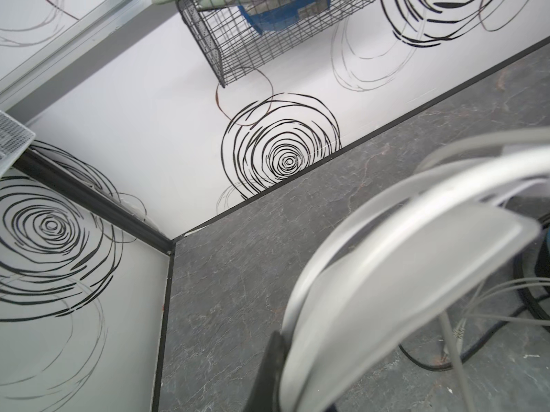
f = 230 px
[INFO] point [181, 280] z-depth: 59 cm
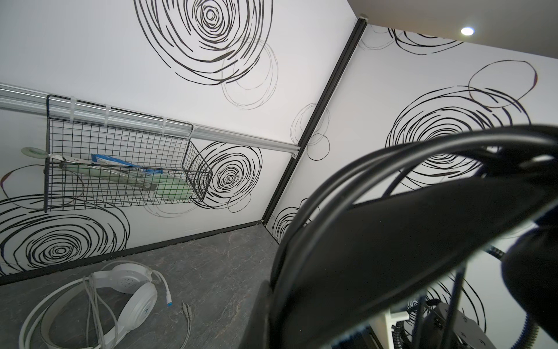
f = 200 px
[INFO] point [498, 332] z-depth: 52 cm
